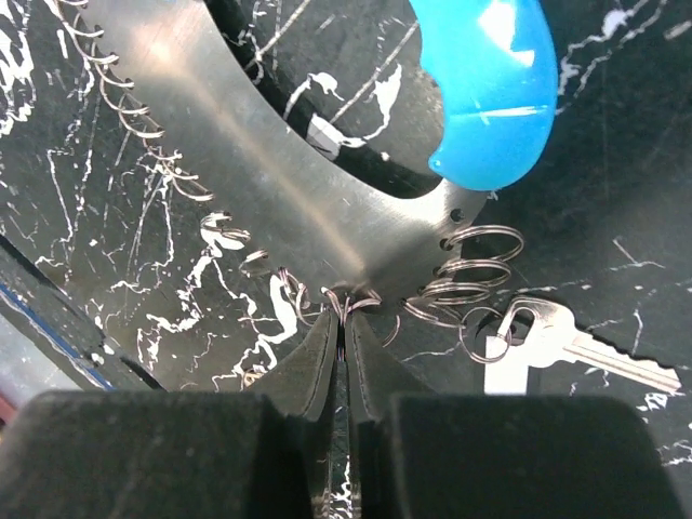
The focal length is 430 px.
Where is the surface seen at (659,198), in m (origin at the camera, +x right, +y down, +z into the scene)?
(0.077, -0.016, 0.103)

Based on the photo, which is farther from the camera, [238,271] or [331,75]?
[238,271]

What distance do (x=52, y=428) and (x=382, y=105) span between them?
0.114 metres

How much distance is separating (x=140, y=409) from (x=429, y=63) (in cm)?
9.8

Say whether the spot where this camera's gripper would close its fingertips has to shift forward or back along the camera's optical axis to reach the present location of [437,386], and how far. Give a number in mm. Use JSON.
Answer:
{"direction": "forward", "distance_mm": 26}

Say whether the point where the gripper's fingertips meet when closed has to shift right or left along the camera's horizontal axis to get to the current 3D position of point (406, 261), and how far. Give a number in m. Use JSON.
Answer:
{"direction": "right", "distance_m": 0.021}

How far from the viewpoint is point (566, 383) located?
0.473 feet

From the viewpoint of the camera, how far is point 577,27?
93mm

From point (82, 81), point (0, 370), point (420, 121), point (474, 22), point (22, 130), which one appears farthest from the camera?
point (0, 370)

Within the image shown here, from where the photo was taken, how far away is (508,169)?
4.09 inches

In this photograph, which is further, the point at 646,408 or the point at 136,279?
the point at 136,279

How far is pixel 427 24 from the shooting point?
0.098m

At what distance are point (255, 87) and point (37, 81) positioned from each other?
0.420ft

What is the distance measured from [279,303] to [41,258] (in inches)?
8.45

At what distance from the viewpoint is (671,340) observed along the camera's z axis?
119 millimetres

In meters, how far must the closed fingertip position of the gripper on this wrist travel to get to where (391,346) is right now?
0.036

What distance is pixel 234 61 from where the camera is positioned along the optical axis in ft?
0.432

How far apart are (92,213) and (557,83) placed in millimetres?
233

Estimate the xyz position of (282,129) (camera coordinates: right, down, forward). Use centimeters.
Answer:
(-2.0, -4.3, 13.6)

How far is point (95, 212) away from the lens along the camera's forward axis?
230 mm

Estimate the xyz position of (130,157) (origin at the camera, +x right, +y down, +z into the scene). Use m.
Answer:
(-0.098, -0.048, 0.191)

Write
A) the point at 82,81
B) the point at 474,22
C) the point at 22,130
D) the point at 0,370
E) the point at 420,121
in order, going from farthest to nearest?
the point at 0,370 > the point at 22,130 > the point at 82,81 > the point at 420,121 > the point at 474,22

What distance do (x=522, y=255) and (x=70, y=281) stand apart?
0.980ft

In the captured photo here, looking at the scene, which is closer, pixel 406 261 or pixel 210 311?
pixel 406 261

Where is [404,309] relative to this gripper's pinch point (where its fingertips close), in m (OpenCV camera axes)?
(0.023, -0.003, 0.007)

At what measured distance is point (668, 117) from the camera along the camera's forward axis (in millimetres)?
94

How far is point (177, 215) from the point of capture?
197mm
